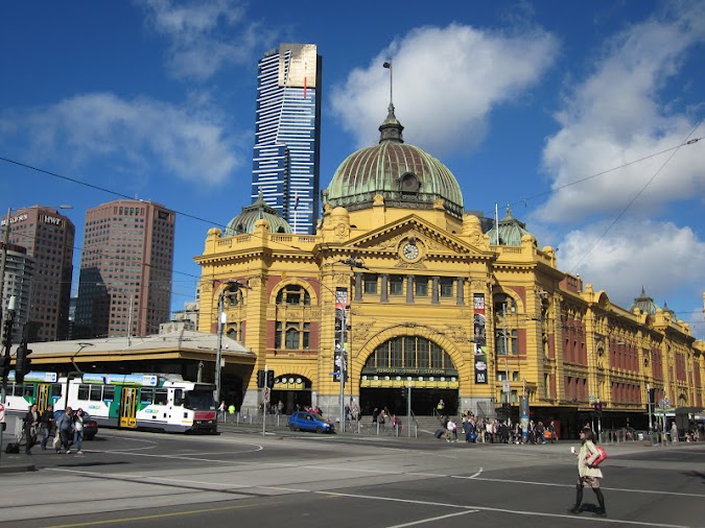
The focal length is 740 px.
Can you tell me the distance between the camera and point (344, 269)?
62.6 meters

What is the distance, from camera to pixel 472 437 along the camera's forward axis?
154 ft

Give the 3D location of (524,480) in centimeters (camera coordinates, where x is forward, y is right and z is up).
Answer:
(2225, 521, -655)

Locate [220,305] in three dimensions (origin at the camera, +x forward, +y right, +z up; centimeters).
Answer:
(5619, -1004, -315)

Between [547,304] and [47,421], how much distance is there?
52.6m

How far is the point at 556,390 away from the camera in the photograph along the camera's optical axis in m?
71.3

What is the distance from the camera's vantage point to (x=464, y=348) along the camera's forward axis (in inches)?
2466

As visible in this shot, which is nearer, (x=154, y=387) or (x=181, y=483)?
(x=181, y=483)

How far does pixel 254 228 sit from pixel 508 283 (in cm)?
2485

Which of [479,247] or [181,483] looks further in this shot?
[479,247]

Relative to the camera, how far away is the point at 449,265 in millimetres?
64062

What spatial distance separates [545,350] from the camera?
2778 inches

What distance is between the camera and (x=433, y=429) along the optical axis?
5816 centimetres

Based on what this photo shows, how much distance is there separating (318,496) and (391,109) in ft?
216

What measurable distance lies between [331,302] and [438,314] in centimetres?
919

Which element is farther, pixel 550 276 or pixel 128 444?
pixel 550 276

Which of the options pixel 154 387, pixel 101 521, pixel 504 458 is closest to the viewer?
pixel 101 521

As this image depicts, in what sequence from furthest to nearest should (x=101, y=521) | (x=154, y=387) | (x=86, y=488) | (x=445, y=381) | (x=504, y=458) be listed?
(x=445, y=381) > (x=154, y=387) > (x=504, y=458) > (x=86, y=488) > (x=101, y=521)

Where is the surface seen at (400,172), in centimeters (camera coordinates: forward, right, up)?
(7075, 461, 878)

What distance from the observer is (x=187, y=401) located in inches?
1662

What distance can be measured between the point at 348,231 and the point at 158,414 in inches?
1036

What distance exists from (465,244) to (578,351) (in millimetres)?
23964

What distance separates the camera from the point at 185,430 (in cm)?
4194
